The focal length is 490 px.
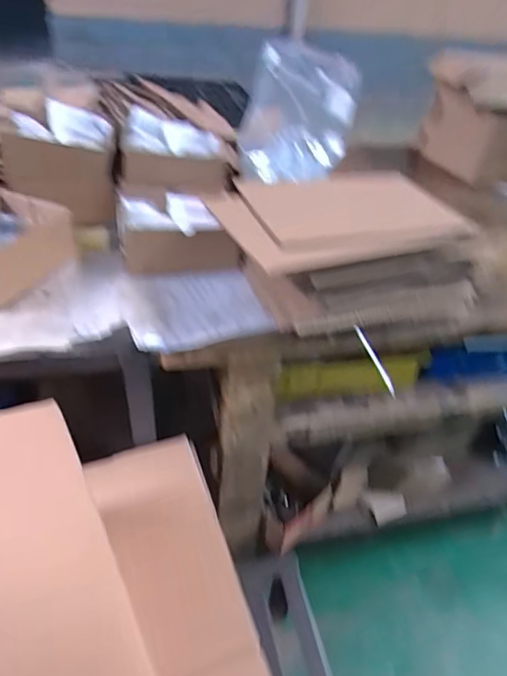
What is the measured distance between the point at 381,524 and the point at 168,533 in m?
0.61

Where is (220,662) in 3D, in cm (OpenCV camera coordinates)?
(-3.8, 37.9, 57.4)

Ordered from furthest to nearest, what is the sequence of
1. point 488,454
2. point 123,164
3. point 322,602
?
point 488,454, point 322,602, point 123,164

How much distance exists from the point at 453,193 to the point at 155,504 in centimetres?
117.9

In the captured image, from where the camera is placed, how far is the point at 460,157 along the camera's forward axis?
1363 millimetres

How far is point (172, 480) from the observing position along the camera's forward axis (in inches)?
29.54

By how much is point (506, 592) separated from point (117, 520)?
3.291 ft

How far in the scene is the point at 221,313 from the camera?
0.76m

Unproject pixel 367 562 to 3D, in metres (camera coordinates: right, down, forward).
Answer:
(0.277, 0.547, 1.197)

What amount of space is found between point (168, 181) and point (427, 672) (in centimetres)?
113.8

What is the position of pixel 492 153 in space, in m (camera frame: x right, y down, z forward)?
(0.636, -0.491, 1.305)

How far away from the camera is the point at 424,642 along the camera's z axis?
3.597 feet

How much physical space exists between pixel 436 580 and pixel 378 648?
0.702ft

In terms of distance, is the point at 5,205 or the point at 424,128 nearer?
the point at 5,205

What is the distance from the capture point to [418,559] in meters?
1.20

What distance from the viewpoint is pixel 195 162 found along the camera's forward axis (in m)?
0.86

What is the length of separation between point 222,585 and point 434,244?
56.5 centimetres

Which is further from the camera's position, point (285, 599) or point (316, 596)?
point (316, 596)

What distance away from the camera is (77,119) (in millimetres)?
907

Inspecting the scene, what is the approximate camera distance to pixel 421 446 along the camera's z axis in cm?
106.4

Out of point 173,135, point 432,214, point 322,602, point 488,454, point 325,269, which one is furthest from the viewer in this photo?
point 488,454

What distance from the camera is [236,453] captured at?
902mm

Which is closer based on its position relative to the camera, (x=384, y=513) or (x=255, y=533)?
(x=255, y=533)
